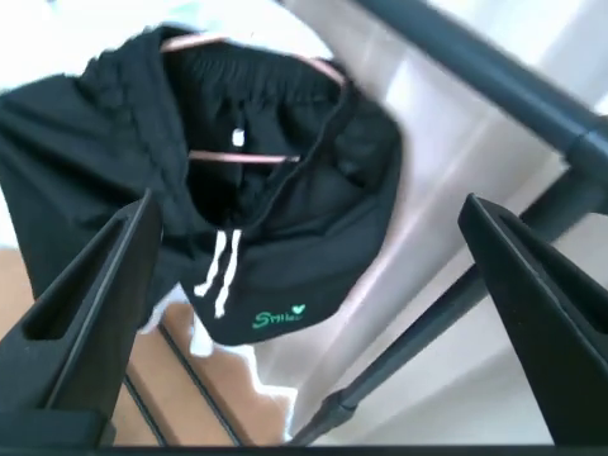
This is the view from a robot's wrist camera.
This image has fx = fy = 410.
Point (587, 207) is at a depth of 20.1cm.
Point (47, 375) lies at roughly 8.1cm from the camera.
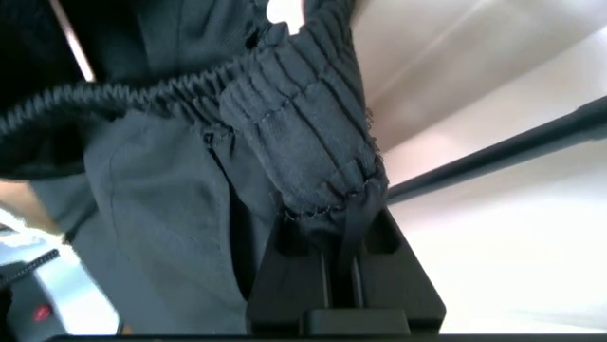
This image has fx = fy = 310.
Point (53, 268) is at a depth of 73.7cm.
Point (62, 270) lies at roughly 74.3cm from the camera.
